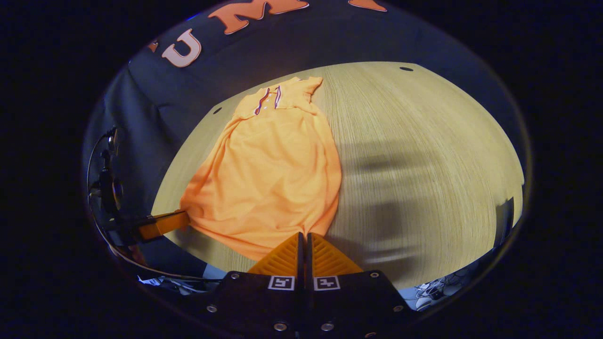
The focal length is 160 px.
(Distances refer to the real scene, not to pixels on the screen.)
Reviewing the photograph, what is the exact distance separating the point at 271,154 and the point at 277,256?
6.53 inches

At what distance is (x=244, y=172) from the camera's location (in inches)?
8.70

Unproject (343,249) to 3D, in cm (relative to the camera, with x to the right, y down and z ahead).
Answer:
(4.0, 8.3, 12.6)

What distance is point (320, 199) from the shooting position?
15.8cm

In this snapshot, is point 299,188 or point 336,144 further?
point 336,144

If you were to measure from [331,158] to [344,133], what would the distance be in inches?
2.33

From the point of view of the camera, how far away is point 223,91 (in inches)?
23.74

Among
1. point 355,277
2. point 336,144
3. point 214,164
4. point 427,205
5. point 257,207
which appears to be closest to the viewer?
point 355,277

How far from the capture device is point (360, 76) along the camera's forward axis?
0.325 meters

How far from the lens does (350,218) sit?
14.3 centimetres

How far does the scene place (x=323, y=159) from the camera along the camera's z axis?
0.188 m

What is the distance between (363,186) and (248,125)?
0.281m

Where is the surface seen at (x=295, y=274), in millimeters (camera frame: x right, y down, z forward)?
(-4, 75, 78)

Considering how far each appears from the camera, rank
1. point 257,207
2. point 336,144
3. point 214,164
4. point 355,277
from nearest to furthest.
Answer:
point 355,277 < point 257,207 < point 336,144 < point 214,164

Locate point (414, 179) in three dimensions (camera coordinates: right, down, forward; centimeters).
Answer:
(12.8, 0.7, 13.8)

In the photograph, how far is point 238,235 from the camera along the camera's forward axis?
16.1 centimetres

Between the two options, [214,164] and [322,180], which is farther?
[214,164]

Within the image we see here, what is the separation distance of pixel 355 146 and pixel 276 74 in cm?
60.7

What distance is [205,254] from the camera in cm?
16.2

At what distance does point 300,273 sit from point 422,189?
0.153 metres

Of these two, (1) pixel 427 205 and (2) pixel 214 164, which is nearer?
(1) pixel 427 205

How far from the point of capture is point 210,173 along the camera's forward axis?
24.7 centimetres

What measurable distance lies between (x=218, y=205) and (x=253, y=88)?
62.0cm
